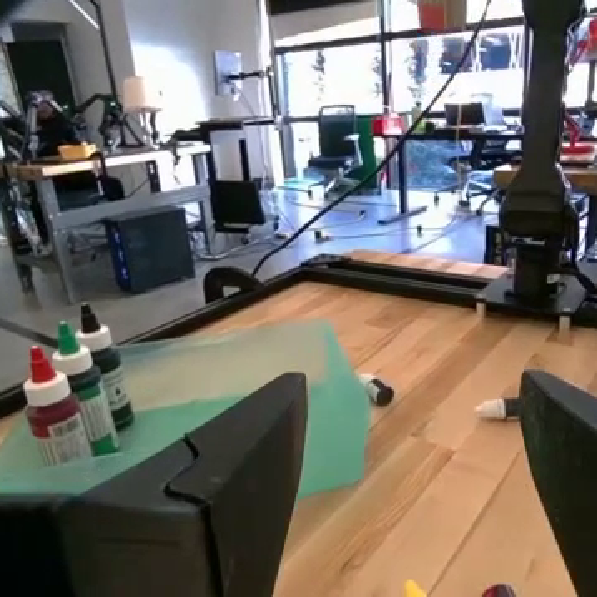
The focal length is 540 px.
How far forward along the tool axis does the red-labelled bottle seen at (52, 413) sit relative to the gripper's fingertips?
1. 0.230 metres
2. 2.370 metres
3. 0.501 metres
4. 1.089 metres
1.
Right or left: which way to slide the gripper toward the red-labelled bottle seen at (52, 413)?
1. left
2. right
1.
